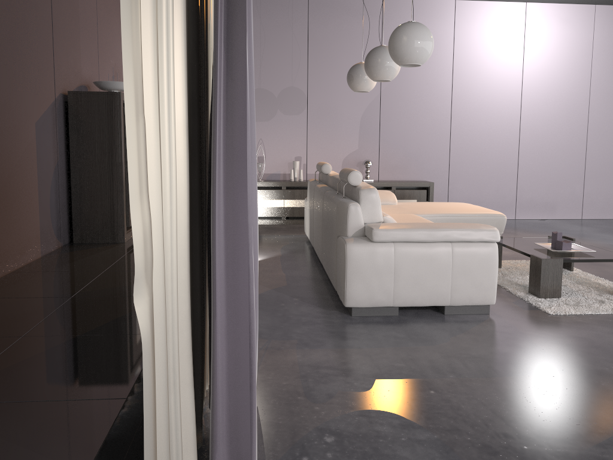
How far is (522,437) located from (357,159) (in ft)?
18.5

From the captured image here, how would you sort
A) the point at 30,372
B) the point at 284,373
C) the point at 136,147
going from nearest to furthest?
the point at 136,147 → the point at 30,372 → the point at 284,373

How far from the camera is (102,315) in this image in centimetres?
219

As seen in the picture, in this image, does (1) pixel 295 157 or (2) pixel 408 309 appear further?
(1) pixel 295 157

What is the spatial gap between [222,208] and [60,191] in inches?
103

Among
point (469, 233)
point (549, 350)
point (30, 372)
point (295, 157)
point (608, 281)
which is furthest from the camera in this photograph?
point (295, 157)

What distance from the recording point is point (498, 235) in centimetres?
316

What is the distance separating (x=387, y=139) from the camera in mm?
7301

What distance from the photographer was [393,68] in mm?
4340

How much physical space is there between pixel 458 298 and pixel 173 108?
95.7 inches

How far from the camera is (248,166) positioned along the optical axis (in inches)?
62.0

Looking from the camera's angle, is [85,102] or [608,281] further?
[608,281]

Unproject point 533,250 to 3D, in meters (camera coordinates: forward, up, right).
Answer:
(3.84, -0.34, 1.65)

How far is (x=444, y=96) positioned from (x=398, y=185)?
1.46 metres

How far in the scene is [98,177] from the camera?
3771 mm

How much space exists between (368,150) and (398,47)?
3809 mm

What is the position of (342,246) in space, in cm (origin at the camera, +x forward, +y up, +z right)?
(317, -25, 22)

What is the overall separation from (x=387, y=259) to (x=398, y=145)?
4443 millimetres

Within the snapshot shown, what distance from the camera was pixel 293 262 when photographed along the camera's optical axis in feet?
15.2

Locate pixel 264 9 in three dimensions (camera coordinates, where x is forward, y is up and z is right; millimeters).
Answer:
(6977, 2550, -555)

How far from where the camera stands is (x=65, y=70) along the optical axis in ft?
12.3

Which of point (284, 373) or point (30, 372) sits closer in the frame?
point (30, 372)

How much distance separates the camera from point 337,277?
3382mm
